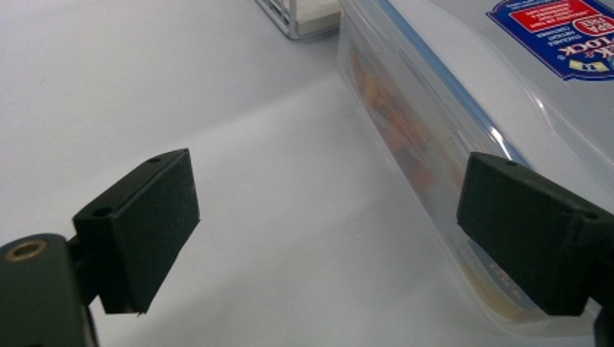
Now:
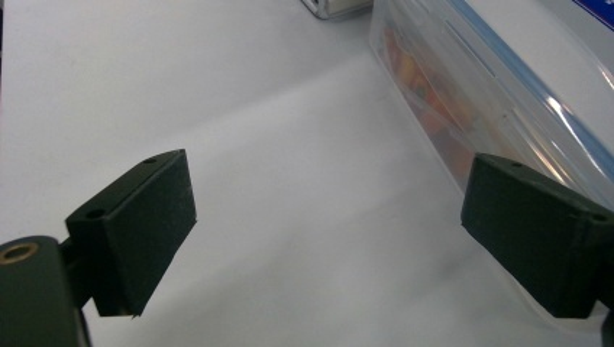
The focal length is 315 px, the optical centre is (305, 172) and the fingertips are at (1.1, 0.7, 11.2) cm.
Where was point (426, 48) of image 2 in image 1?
[384, 72]
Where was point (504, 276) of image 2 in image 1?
[462, 285]
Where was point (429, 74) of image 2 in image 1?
[388, 96]
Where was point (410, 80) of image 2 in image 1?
[374, 100]
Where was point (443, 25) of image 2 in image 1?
[398, 53]
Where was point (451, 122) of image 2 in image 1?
[409, 141]
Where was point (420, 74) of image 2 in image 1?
[381, 95]
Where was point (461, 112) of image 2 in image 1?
[416, 132]
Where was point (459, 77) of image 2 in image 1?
[413, 100]
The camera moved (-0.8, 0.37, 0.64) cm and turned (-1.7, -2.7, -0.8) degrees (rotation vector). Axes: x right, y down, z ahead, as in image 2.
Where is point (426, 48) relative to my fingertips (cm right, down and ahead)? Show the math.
In image 1: (384, 72)
Lens distortion: small
Without the rotation = (384, 72) rotated by (1.7, 2.7, 0.8) degrees = (402, 61)
Shift in x = 402 - 426 = -24 px
Pixels from centre = 402 - 305 = 97 px
Depth = (focal length * move right - pixels from centre * move ahead) / shift = (315 * (-0.8) - 97 * 0.64) / (-24) = (-252 - 62.08) / (-24) = -314.08 / (-24) = 13.1 cm
Right of the camera = (x - centre x) * depth / focal length = (426 - 305) * 13.1 / 315 = 5.0 cm
Down from the camera = (y - centre y) * depth / focal length = (48 - 172) * 13.1 / 315 = -5.2 cm
From the fingertips = (right, down, depth) - fingertips = (5.0, -5.2, 13.1) - (1.1, 0.7, 11.2) = (3.9, -5.9, 1.9) cm
Would closing now pinch that exact spot? no
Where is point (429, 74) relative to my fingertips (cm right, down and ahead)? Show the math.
In image 1: (388, 96)
Lens distortion: small
Without the rotation = (388, 96) rotated by (1.7, 2.7, 0.8) degrees = (406, 86)
Shift in x = 406 - 429 = -23 px
Pixels from centre = 406 - 305 = 101 px
Depth = (focal length * move right - pixels from centre * move ahead) / shift = (315 * (-0.8) - 101 * 0.64) / (-23) = (-252 - 64.64) / (-23) = -316.64 / (-23) = 13.8 cm
Right of the camera = (x - centre x) * depth / focal length = (429 - 305) * 13.8 / 315 = 5.4 cm
Down from the camera = (y - centre y) * depth / focal length = (74 - 172) * 13.8 / 315 = -4.3 cm
From the fingertips = (right, down, depth) - fingertips = (5.4, -4.3, 13.8) - (1.1, 0.7, 11.2) = (4.3, -5.0, 2.6) cm
Would closing now pinch that exact spot? no
